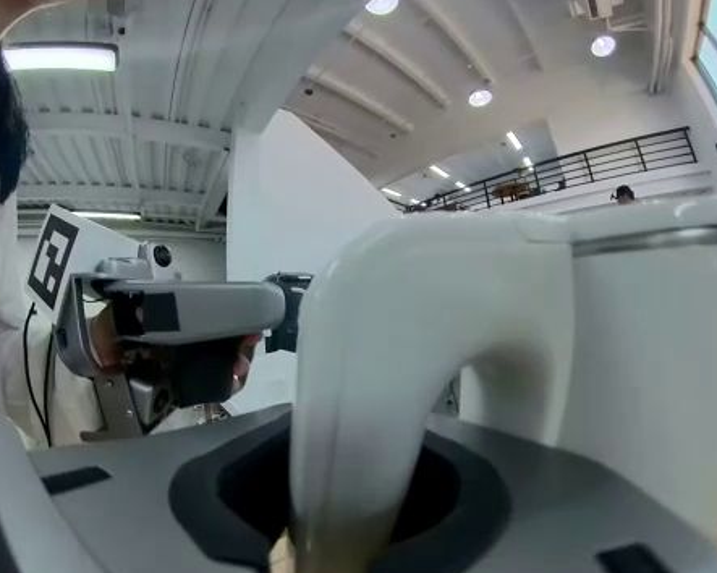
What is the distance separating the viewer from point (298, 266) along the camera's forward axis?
8.614 feet

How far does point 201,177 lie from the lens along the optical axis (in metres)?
2.75

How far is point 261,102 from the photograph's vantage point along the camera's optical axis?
4.981 ft

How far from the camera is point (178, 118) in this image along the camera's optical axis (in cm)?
168.4

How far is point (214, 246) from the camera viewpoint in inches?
167.18

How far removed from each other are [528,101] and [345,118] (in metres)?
4.55

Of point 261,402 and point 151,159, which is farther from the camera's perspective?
point 151,159

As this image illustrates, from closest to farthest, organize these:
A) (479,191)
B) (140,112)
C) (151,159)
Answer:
(140,112)
(151,159)
(479,191)

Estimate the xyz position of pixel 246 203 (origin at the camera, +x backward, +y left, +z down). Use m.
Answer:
(-1.798, 0.900, -0.678)

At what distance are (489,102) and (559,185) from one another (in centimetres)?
262.9

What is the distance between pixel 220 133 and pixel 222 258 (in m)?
2.85

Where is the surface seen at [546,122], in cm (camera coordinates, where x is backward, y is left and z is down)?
(-454.7, -470.9, -399.4)

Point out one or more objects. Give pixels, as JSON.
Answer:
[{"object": "handle", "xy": [361, 403]}]

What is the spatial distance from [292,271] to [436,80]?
18.697 ft

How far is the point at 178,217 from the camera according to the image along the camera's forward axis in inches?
144.65

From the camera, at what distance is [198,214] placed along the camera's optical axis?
3653 millimetres

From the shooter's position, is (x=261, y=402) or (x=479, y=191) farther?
(x=479, y=191)

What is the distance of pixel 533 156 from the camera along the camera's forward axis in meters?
5.92
